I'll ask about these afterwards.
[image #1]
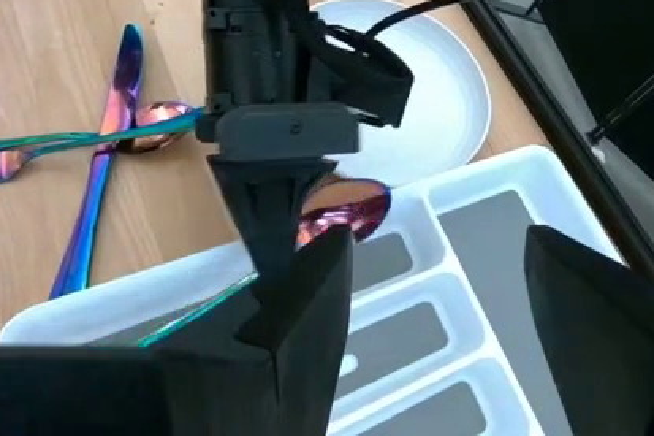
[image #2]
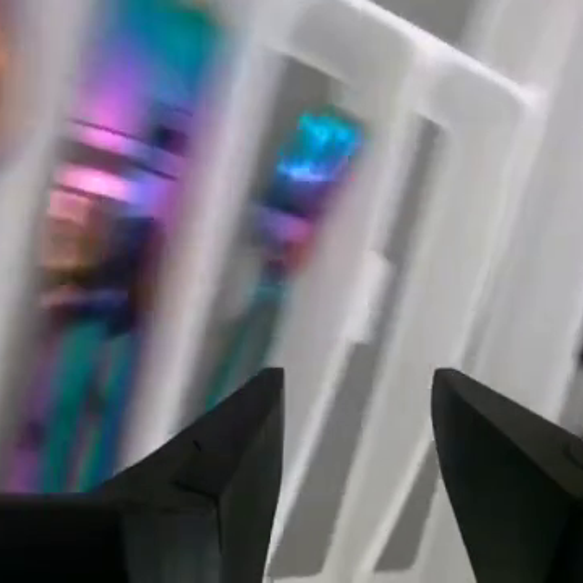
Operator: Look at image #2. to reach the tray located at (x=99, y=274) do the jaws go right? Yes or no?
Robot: No
